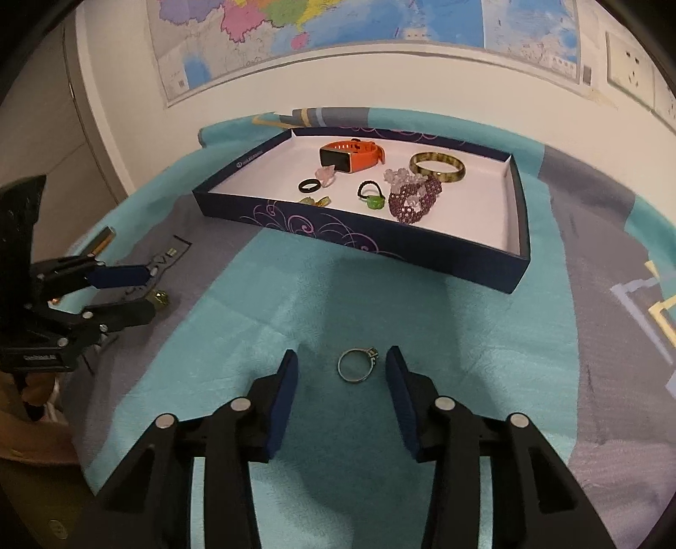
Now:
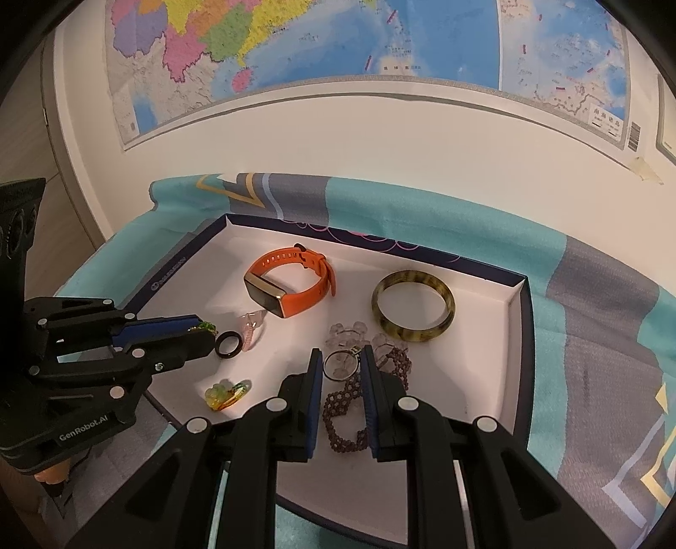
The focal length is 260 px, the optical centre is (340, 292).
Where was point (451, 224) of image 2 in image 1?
[459, 134]
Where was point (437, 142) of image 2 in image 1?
[445, 82]
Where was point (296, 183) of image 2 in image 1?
[344, 112]
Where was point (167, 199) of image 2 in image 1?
[216, 139]
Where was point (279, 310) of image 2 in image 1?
[348, 165]
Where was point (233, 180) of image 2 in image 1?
[289, 113]
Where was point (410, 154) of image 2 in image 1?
[427, 90]
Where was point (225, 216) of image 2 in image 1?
[290, 130]
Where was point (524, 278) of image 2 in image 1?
[510, 154]
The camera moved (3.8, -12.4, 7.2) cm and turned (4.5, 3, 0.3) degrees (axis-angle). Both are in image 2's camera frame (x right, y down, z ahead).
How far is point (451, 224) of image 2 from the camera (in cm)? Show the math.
In image 1: (459, 134)
Lens distortion: too large to triangulate
Depth by eye ≈ 22.2 cm
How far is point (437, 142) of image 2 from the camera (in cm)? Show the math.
In image 1: (445, 82)
Lens distortion: too large to triangulate
Depth by eye ≈ 19.5 cm
